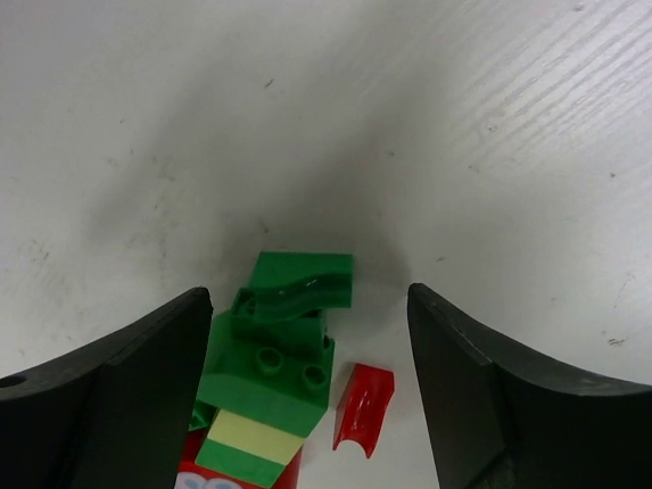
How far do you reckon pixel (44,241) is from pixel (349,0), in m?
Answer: 0.134 metres
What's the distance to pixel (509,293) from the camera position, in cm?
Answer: 15.4 centimetres
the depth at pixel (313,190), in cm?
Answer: 14.0 centimetres
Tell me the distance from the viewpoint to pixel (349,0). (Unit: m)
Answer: 0.111 metres
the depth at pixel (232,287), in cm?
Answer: 16.4 centimetres
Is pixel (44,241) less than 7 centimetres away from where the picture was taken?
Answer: nope
